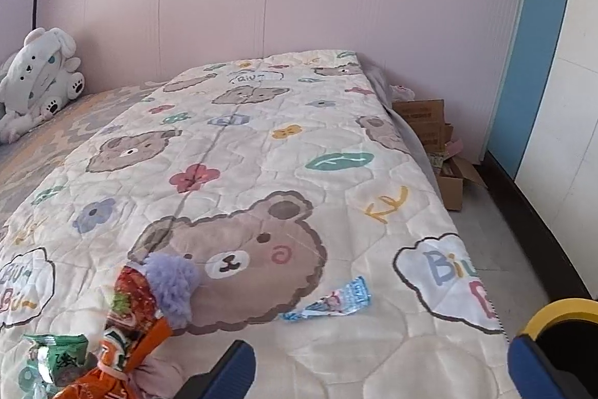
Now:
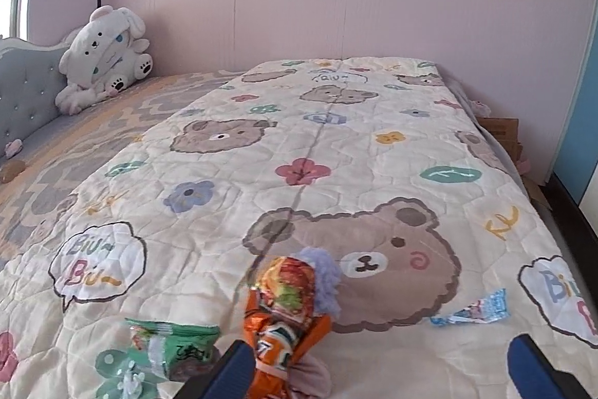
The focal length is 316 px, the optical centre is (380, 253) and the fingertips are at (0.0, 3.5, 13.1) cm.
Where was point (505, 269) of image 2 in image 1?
[379, 254]
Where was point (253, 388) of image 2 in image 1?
[93, 387]
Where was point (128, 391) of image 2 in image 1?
out of view
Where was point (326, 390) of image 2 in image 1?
[168, 390]
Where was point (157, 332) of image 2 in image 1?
[45, 344]
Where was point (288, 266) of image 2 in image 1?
[122, 274]
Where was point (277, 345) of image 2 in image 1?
[112, 347]
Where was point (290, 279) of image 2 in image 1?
[120, 286]
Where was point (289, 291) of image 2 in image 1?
[119, 297]
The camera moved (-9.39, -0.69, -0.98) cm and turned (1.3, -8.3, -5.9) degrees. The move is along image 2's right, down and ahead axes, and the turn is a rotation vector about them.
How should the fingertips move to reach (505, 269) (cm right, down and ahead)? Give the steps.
In image 1: (379, 254)
Lens distortion: too large to triangulate
Depth by eye ≈ 33.5 cm
Right of the camera ≈ 14.0 cm
Down from the camera ≈ 1.8 cm
From the fingertips = (right, down, depth) − fingertips = (14.0, 1.8, 33.5) − (0.0, 3.5, 13.1) = (14.0, -1.7, 20.4) cm
Between the fingers? no
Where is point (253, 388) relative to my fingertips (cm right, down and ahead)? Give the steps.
In image 1: (93, 387)
Lens distortion: too large to triangulate
Depth by eye ≈ 15.4 cm
Right of the camera ≈ -7.1 cm
Down from the camera ≈ 7.6 cm
From the fingertips = (right, down, depth) − fingertips = (-7.1, 7.6, 15.4) − (0.0, 3.5, 13.1) = (-7.1, 4.1, 2.3) cm
Between the fingers? no
